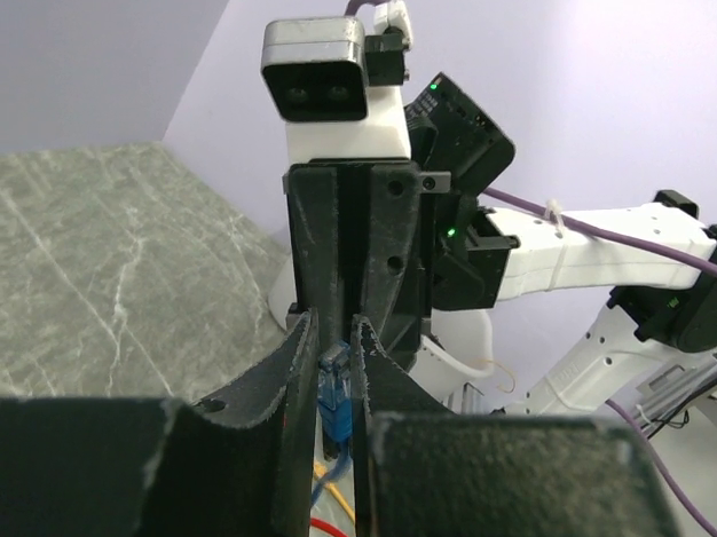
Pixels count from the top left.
Pixel column 285, row 496 is at a depth of 0.076 m.
For pixel column 246, row 66 versus pixel column 285, row 112, the deeper object is pixel column 246, row 66.
A straight line from pixel column 37, row 195 to pixel column 125, row 79 would be 0.236 m long.
